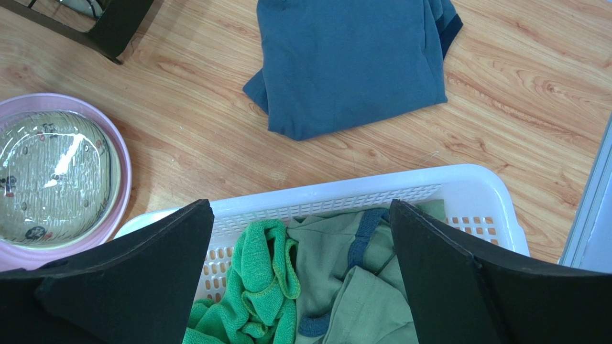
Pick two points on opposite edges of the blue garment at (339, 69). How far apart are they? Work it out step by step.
Actual span ≈ 21.4 cm
Opposite edges: (261, 69), (442, 69)
Apparent span = 442 - 261 = 181 px
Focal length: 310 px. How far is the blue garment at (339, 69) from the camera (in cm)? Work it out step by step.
Distance = focal length · actual span / apparent span = 310 · 21.4 / 181 = 36.7 cm
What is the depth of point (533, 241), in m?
0.373
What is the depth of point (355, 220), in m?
0.304
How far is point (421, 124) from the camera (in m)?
0.384
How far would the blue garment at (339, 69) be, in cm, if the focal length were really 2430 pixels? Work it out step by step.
Distance = focal length · actual span / apparent span = 2430 · 21.4 / 181 = 287.3 cm
